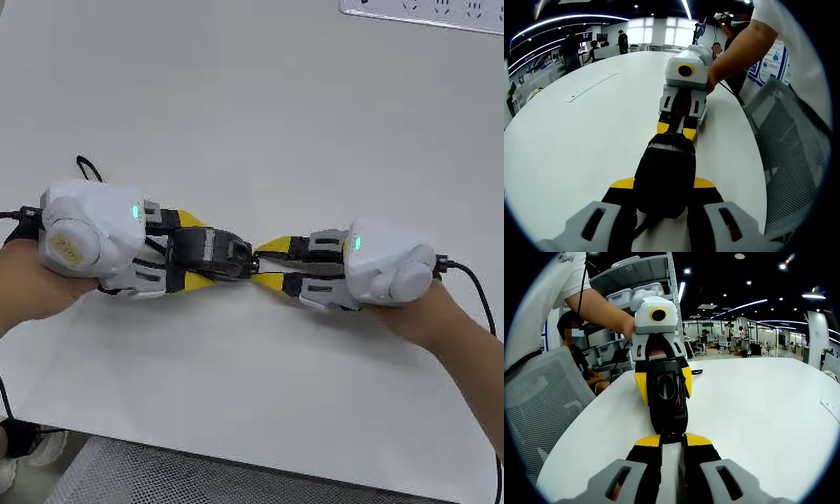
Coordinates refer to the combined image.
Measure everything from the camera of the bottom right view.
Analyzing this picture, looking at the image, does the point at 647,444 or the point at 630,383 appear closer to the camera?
the point at 647,444

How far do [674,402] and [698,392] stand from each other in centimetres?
11.1

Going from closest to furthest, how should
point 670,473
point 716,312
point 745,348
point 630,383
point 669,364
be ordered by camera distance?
point 670,473, point 669,364, point 630,383, point 745,348, point 716,312

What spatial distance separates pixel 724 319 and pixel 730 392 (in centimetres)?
643.4

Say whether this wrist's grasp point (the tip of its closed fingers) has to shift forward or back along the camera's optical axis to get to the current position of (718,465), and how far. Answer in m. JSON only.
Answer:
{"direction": "back", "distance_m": 0.076}

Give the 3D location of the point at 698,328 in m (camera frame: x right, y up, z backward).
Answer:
(1.268, 2.743, -5.150)

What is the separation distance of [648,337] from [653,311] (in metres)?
0.052

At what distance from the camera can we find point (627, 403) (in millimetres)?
212

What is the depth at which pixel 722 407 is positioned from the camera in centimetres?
16.5

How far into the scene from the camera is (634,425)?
0.487 feet

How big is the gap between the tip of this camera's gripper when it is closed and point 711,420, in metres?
0.052

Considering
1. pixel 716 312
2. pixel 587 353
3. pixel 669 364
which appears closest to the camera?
pixel 669 364

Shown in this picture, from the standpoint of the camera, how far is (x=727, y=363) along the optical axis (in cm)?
41.1

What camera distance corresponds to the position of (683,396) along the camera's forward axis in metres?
0.128

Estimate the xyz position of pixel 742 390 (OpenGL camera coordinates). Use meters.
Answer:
(0.144, -0.018, -0.202)

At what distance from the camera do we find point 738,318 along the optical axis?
4493 millimetres

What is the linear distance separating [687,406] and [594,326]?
5.027 ft

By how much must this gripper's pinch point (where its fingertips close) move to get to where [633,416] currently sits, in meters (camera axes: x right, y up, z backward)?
(-0.072, 0.003, -0.044)

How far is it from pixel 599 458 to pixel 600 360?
4.464 feet

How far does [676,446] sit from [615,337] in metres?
2.784

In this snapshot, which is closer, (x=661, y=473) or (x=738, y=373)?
(x=661, y=473)

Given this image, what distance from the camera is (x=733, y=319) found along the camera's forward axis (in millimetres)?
4791

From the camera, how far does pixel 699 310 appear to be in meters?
4.922

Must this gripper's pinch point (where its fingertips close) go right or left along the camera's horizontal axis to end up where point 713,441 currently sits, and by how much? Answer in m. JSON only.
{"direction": "right", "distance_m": 0.042}

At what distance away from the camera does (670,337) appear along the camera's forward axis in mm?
196

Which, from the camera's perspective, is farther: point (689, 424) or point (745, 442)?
point (689, 424)

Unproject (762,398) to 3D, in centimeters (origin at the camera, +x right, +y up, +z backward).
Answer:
(17.0, -3.3, -16.1)
